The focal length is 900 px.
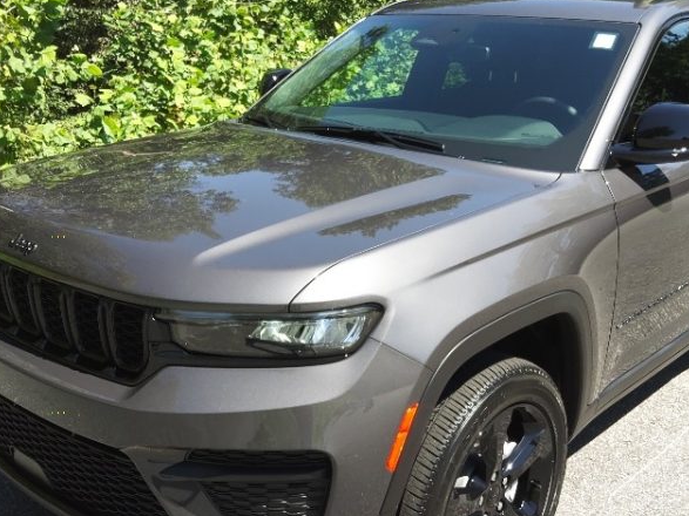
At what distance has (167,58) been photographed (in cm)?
682

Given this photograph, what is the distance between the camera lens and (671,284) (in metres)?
3.43

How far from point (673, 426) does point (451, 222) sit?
2024 millimetres

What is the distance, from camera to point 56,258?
7.95 feet

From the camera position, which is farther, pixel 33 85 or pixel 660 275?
pixel 33 85

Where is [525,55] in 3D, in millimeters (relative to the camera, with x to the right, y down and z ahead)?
(705, -789, 3483)

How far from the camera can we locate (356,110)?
3.63 m

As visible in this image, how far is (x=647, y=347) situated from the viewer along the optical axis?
342 cm

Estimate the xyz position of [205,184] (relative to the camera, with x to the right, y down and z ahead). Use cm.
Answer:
(-43, -23, 282)

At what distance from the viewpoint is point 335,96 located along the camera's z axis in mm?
3827

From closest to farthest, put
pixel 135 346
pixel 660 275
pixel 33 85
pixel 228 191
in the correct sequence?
pixel 135 346 → pixel 228 191 → pixel 660 275 → pixel 33 85

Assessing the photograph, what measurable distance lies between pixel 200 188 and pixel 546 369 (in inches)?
50.2

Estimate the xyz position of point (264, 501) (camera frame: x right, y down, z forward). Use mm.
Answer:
(-193, 592, 2210)

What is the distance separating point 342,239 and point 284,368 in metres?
0.39

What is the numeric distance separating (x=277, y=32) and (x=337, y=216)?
20.1ft

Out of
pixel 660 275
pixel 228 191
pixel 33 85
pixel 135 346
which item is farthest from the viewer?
pixel 33 85

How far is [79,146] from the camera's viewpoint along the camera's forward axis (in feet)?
21.9

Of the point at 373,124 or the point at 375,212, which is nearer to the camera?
the point at 375,212

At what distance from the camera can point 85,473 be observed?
245cm

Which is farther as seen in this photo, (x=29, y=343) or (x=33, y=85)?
(x=33, y=85)

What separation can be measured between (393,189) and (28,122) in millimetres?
4923

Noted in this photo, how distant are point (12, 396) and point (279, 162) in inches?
44.3

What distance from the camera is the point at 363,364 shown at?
7.17ft
